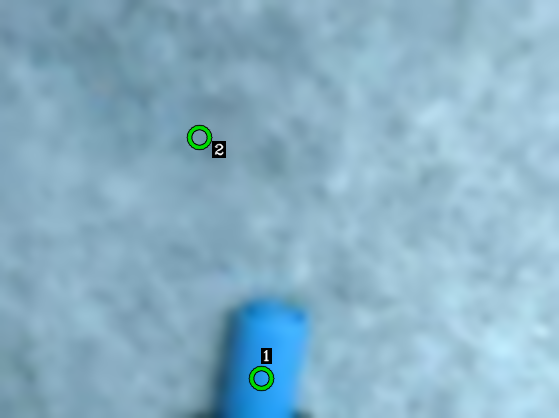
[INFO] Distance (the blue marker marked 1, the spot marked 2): 0.031 m
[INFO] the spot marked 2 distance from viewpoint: 0.105 m
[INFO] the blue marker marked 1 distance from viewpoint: 0.108 m
